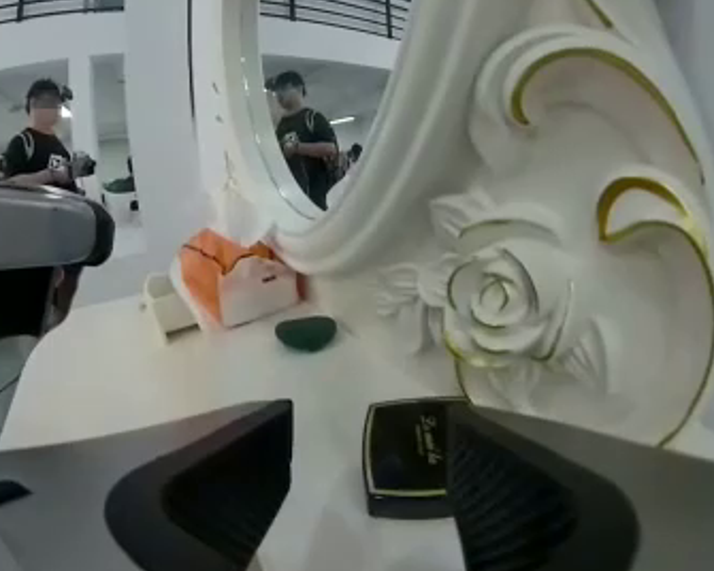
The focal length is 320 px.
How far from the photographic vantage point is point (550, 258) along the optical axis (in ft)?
0.365

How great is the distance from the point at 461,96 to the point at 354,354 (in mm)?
210

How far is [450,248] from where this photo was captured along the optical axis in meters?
0.161

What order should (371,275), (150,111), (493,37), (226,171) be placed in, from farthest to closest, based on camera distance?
(150,111)
(226,171)
(371,275)
(493,37)

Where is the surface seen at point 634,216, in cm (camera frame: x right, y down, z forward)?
(9.1, -2.0, 8.2)

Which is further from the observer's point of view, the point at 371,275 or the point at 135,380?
the point at 135,380

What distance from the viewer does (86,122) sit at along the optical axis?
231.3cm

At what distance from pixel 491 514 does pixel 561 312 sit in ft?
0.244

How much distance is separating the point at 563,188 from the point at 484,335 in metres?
0.067

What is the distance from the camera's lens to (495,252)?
125mm

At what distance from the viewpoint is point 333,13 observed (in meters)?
3.138

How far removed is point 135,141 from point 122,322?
0.833 m

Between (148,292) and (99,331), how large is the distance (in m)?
0.186

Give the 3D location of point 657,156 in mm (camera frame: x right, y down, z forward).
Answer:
(93, -37, 71)

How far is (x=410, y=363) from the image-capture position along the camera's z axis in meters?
0.225

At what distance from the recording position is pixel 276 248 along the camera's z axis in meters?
0.353

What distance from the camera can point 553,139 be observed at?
9.9 centimetres

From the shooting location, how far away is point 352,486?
0.517 ft

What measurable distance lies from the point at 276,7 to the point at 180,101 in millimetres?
3242

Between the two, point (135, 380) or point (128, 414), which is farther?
point (135, 380)

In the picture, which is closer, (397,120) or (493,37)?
(493,37)

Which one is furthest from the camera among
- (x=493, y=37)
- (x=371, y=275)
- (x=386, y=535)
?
(x=371, y=275)

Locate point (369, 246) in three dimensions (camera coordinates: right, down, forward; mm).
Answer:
(8, -26, 208)
